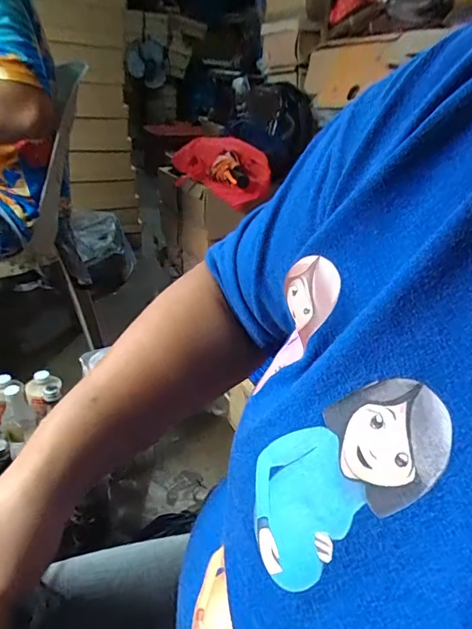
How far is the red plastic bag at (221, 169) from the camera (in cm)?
110.8
